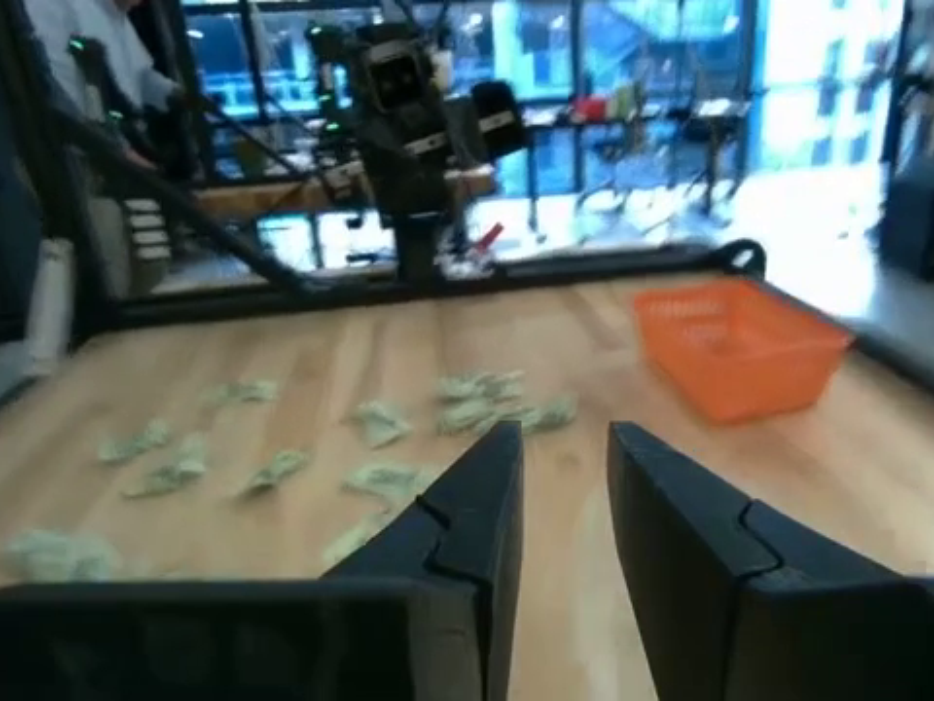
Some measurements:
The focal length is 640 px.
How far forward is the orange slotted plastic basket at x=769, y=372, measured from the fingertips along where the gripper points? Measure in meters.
0.303 meters
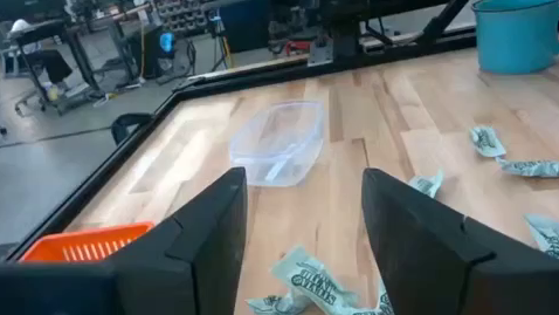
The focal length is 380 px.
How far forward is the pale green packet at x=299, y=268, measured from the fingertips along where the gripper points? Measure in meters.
0.109 meters
